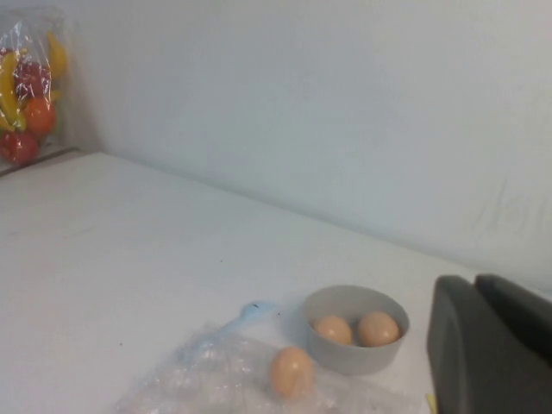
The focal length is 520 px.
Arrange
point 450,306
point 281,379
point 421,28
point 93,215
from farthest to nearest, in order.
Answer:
point 93,215 → point 421,28 → point 281,379 → point 450,306

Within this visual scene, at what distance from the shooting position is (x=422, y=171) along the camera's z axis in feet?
2.621

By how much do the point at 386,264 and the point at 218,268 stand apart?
0.817 feet

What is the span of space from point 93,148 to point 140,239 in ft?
1.701

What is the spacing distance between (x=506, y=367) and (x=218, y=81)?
0.936 meters

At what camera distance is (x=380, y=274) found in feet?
2.456

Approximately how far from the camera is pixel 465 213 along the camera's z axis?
78.4 centimetres

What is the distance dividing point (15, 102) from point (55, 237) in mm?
451

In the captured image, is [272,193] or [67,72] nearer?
[272,193]

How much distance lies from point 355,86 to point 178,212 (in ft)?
1.264

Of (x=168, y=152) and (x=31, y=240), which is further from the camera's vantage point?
(x=168, y=152)

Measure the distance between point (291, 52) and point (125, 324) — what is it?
1.629 feet

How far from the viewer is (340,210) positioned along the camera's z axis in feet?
3.019

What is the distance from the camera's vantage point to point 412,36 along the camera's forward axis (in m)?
0.724

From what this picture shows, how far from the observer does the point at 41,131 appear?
1208 mm

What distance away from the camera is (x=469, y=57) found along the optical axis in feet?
2.274

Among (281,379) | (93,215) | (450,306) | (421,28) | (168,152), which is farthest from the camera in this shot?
(168,152)

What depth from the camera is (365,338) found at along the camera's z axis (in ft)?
1.853

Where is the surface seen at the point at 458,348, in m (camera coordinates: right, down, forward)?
(0.035, 0.025, 0.098)

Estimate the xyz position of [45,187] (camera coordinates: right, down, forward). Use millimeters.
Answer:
(-456, -52, 1071)

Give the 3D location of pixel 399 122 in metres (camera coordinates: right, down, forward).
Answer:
(0.197, -0.137, 0.788)

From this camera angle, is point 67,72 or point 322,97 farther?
point 67,72

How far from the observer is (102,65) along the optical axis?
3.705 feet
